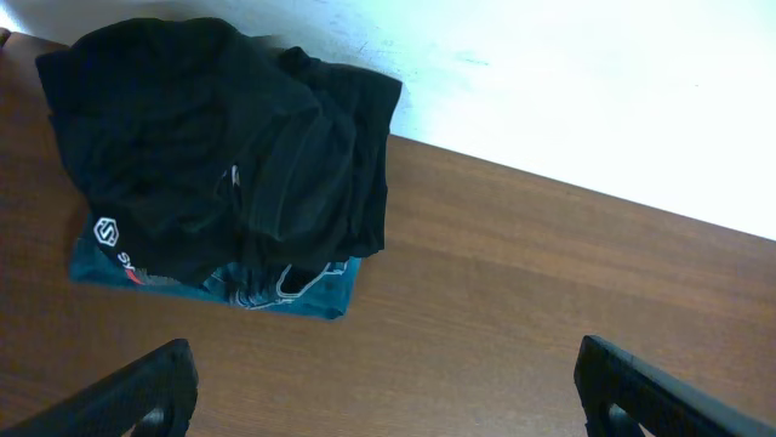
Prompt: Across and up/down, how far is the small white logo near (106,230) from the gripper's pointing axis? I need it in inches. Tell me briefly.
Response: Go 9.0 inches to the left and 2.9 inches down.

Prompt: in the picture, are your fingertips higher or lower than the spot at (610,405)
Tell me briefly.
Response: In the picture, the fingertips appear higher than the spot at (610,405).

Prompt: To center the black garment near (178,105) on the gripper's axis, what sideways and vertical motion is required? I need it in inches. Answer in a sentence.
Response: It's 6.0 inches to the left and 0.9 inches up in the gripper's frame.

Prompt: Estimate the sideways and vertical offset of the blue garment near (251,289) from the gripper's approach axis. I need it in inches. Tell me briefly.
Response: You'd move 5.0 inches to the left and 5.8 inches down.

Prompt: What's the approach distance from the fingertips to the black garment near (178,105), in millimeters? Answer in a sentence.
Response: Measured along the approach axis, the fingertips are short of the black garment near (178,105) by 222 millimeters.

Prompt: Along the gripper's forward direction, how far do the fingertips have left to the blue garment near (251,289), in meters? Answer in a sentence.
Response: The forward distance from the fingertips along the approach axis to the blue garment near (251,289) is 0.227 meters.

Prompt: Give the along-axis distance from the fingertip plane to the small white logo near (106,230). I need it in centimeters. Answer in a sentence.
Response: The fingertips would draw even with the small white logo near (106,230) after a forward move of 20.6 centimeters.

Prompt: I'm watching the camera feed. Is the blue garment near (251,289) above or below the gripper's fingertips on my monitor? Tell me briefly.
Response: The blue garment near (251,289) appears above the gripper's fingertips in the photo.

